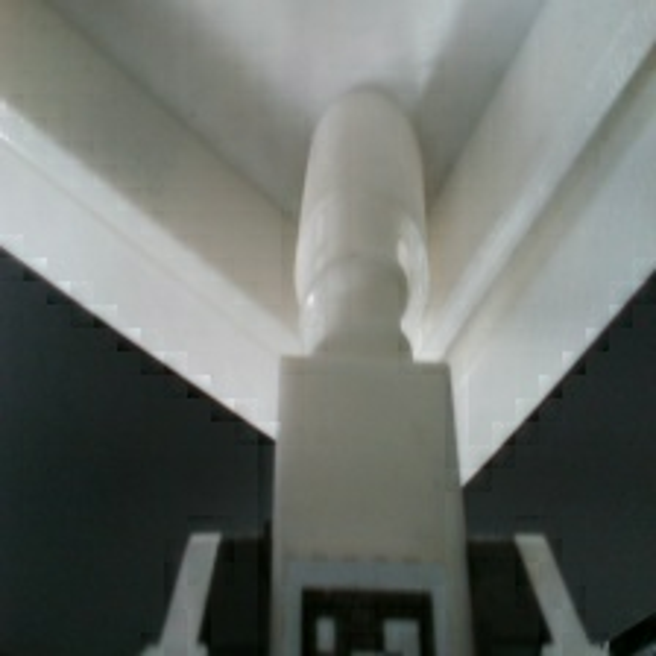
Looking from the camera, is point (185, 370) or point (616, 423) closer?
point (185, 370)

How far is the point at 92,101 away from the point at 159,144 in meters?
0.02

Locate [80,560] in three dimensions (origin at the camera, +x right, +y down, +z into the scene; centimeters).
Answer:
(-13.3, 7.0, 24.4)

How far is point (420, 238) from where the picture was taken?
9.3 centimetres

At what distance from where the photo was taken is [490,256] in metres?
0.11

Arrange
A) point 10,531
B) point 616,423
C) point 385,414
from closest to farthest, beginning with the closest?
point 385,414 < point 616,423 < point 10,531

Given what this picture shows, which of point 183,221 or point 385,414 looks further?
point 183,221

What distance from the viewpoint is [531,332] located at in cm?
11.6

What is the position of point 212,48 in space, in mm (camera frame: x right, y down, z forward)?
(-30, -39, 116)

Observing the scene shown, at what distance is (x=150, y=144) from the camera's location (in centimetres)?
11.7

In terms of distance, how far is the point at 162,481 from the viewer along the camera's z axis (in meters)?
0.21

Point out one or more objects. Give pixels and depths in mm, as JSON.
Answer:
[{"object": "leg", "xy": [367, 279], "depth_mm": 84}]

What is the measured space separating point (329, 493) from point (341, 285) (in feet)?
0.08

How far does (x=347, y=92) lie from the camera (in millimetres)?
118

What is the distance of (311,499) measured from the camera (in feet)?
0.23

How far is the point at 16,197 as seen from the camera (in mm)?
112

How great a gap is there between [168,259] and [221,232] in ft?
0.04

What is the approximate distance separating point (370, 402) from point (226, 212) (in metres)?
0.07
